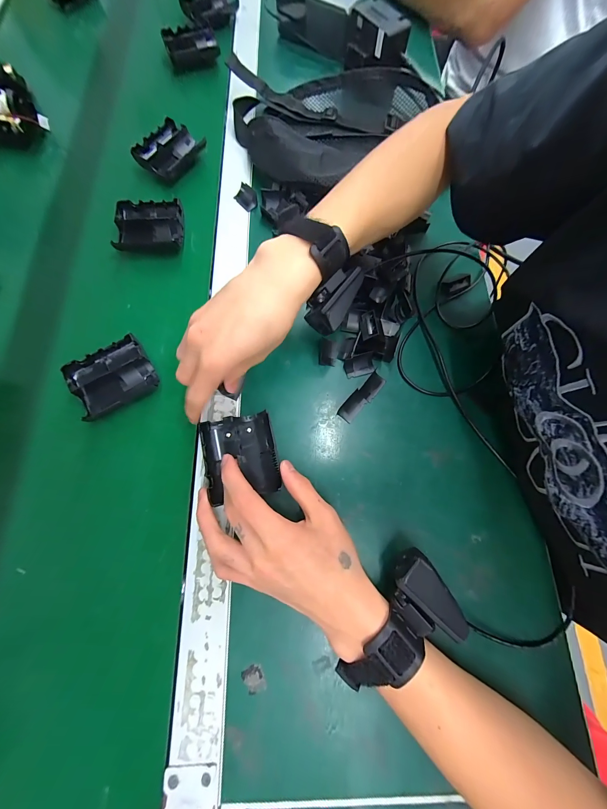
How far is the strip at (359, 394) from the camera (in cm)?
32.0
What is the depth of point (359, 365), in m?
0.317
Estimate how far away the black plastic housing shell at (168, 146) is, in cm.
40.8
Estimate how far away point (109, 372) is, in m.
0.297
